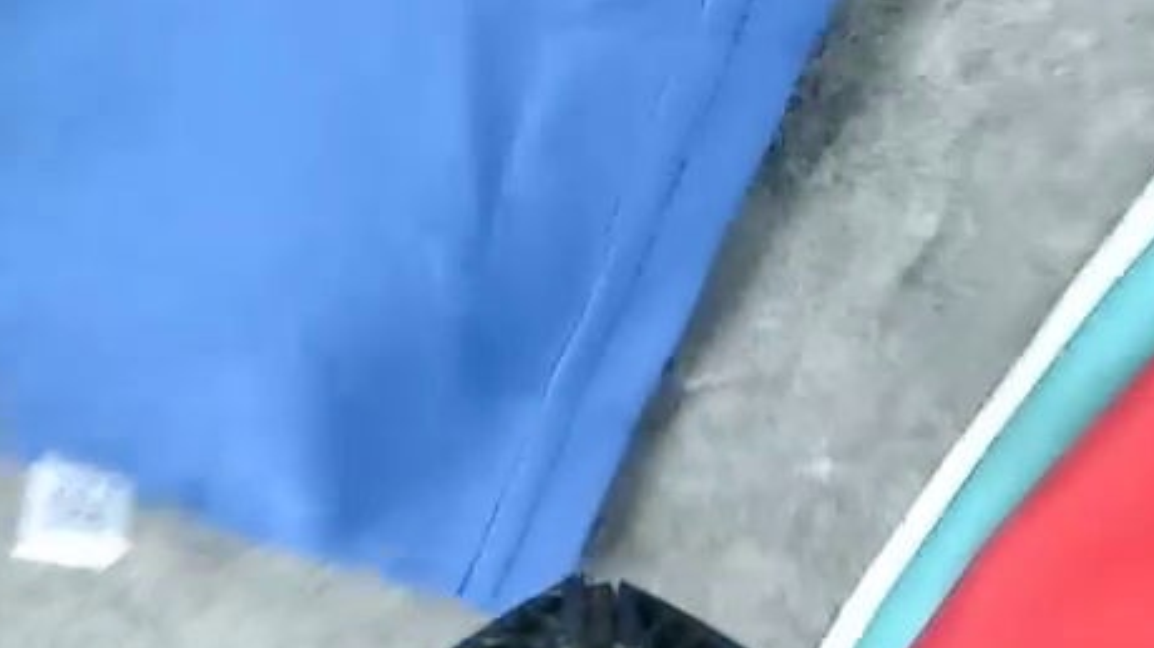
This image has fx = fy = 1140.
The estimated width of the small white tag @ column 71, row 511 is 2.0cm.
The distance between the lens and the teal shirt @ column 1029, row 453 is 17.7cm.
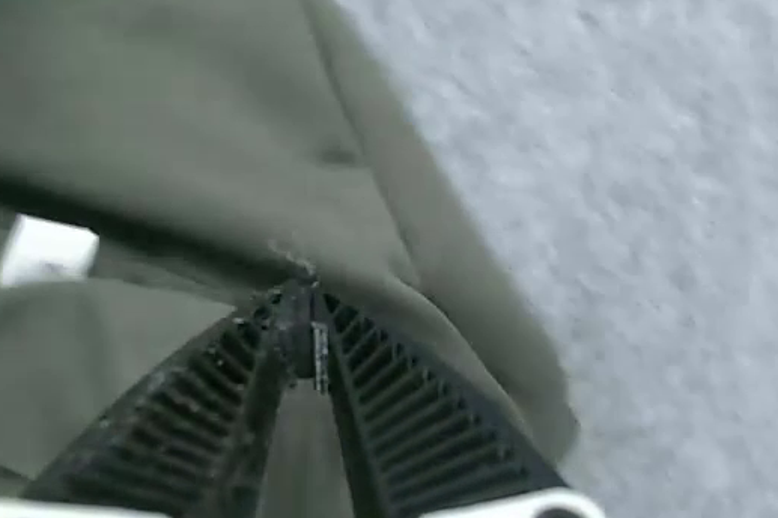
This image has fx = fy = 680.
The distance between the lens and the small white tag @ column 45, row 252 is 15.3cm.
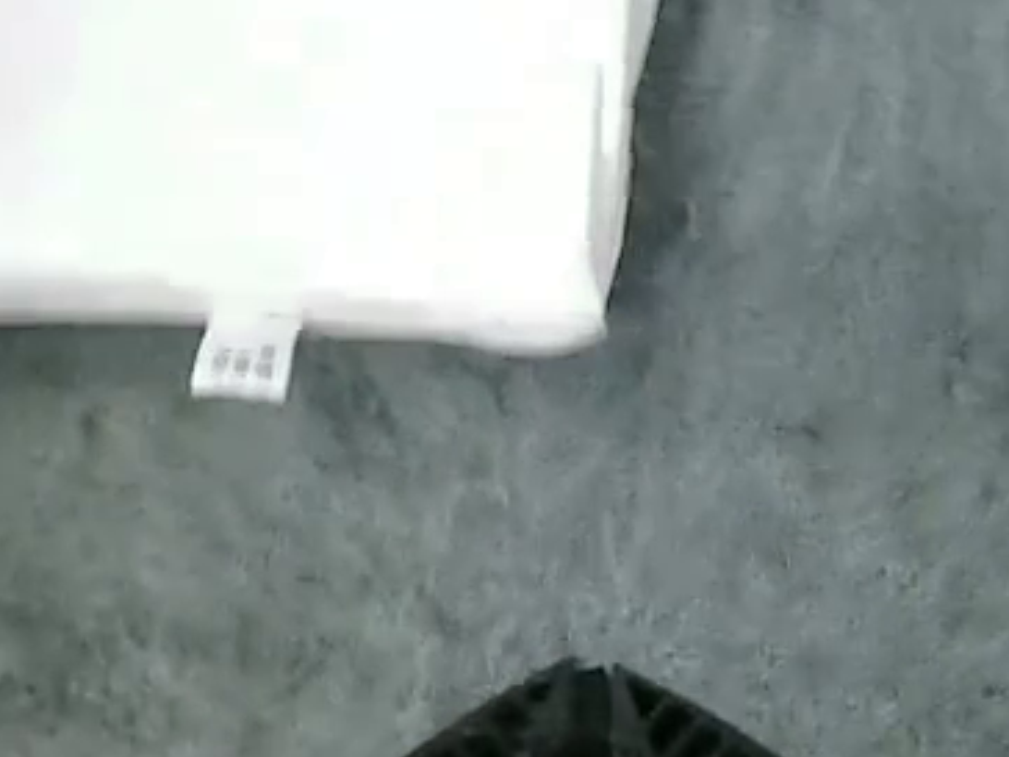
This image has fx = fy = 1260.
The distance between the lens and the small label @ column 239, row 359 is 21.4cm.
